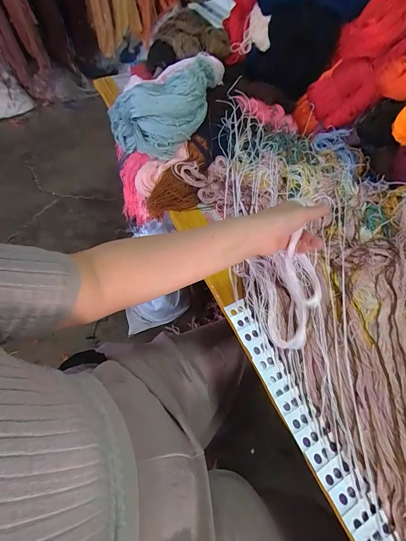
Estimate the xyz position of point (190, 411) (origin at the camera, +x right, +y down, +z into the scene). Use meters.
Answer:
(-0.023, 0.256, 0.542)

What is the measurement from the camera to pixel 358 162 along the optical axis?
58.8 cm

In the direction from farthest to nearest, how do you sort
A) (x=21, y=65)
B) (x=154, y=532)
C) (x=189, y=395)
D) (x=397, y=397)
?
(x=21, y=65), (x=189, y=395), (x=397, y=397), (x=154, y=532)

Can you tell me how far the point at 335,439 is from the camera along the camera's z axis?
390mm

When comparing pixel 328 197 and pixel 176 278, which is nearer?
pixel 176 278

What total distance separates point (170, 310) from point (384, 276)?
0.753m

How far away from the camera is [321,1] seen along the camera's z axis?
0.684m

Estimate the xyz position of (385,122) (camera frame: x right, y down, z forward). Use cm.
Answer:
(32.3, -26.2, 53.0)

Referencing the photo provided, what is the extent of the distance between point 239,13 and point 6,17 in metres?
1.712

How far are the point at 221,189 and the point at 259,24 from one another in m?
0.445

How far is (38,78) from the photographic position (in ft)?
6.513

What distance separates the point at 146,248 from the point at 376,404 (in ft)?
1.208

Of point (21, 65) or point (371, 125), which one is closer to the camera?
point (371, 125)

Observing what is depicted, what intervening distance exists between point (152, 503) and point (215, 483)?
17.6cm

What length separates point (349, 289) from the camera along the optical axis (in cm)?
48.3

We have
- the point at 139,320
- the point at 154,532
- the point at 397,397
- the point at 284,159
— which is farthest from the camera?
the point at 139,320

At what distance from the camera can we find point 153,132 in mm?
622

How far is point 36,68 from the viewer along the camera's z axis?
6.323 ft

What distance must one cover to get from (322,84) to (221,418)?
72.0cm

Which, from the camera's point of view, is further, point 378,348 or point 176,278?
point 378,348

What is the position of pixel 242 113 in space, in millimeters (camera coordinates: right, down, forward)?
(87, -346, 658)

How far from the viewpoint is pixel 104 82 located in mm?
959

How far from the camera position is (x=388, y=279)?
483 millimetres
